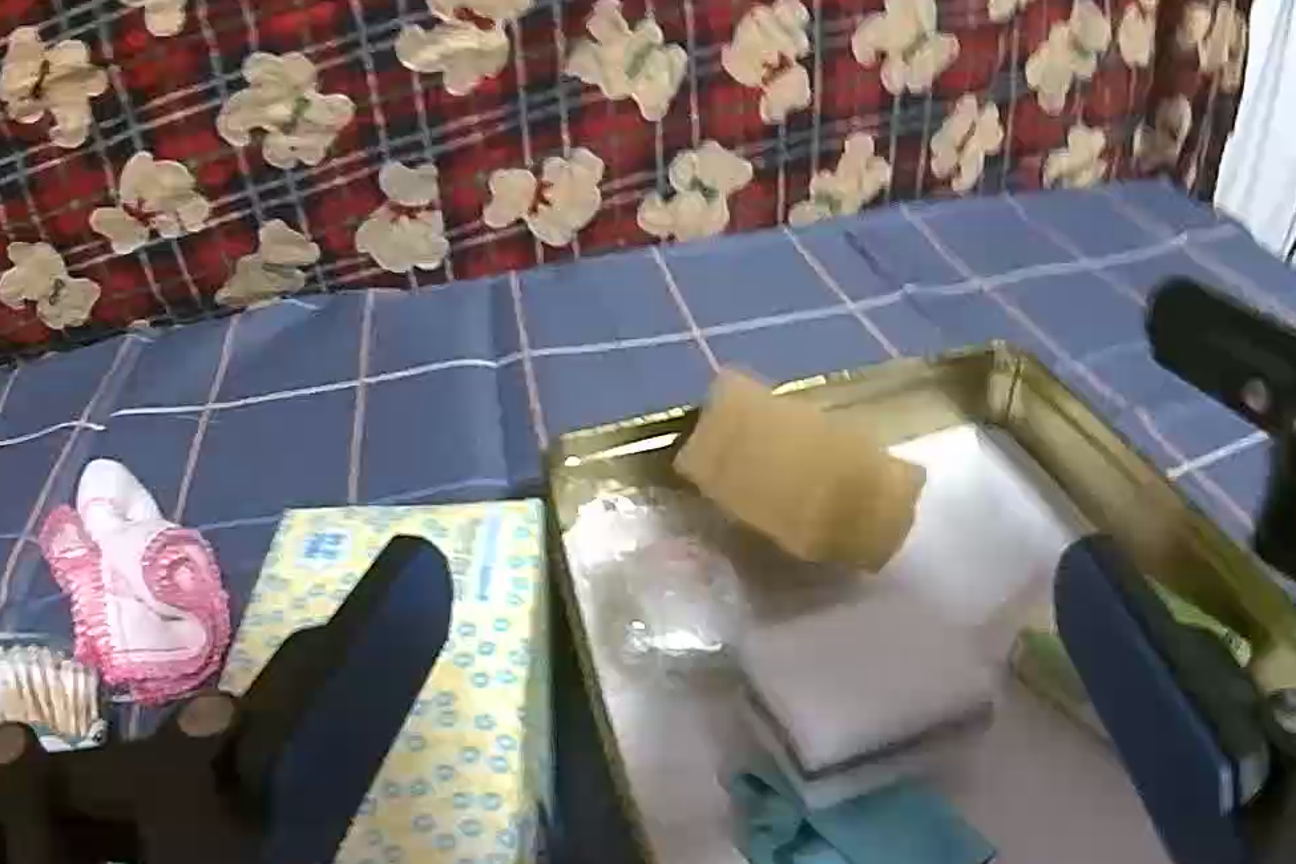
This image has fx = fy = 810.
Sweeping your eyes across this photo in one direction, from which side, left or right, should you start so that the white sponge near (867, 677) is seen before the pink sock near (136, 584)?
Options: right | left

right

If this photo were flipped left-to-right, would the tan sponge near (800, 484) be to the left or right of the pink sock near (136, 584)?
Options: left | right

left

Could the gripper sweep through the whole right half of the photo and hit the teal cloth near (860, 863)?
Options: no | yes

yes

Suppose you stand behind the camera facing the same way. Which shoulder, left or right, is the white sponge near (867, 677) closer to?
Options: right | left

right

Pushing the gold tin tray near (1110, 452) rightward: does that bring it nearer the image centre?
Options: yes | no

no

